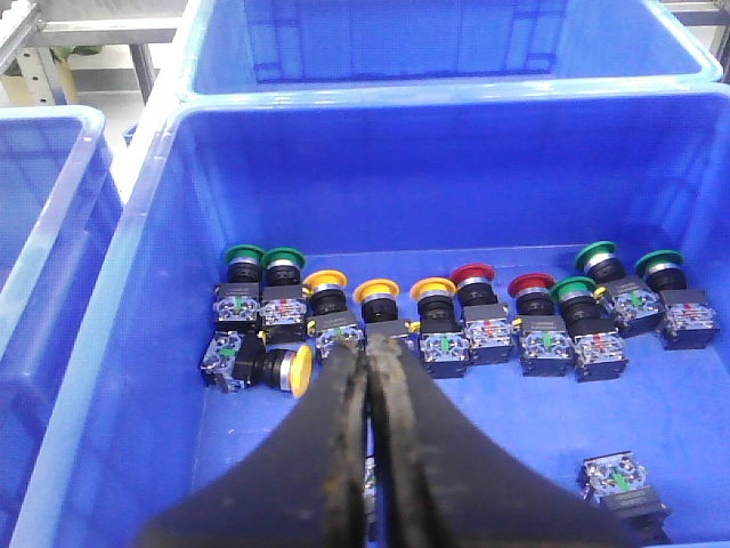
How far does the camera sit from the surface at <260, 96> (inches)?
Estimated at 16.3 in.
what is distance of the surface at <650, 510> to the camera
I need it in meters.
Maybe 0.334 m.
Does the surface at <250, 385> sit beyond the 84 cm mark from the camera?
No
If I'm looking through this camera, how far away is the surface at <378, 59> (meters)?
I'd estimate 0.684 m.
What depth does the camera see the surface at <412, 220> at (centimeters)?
It's about 48.7 cm away.
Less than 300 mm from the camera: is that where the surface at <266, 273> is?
No
